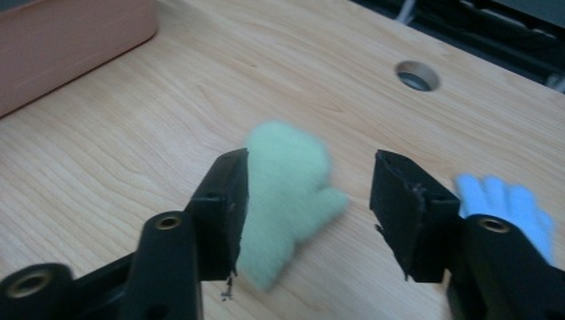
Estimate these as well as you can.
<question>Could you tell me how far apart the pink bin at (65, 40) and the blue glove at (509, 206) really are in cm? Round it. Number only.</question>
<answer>37</answer>
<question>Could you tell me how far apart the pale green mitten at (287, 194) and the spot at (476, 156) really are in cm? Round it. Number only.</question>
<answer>18</answer>
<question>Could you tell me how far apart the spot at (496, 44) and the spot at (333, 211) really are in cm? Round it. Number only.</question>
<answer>181</answer>
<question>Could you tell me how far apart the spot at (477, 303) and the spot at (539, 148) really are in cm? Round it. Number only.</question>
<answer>29</answer>
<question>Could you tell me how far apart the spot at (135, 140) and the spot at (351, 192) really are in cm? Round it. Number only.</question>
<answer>17</answer>
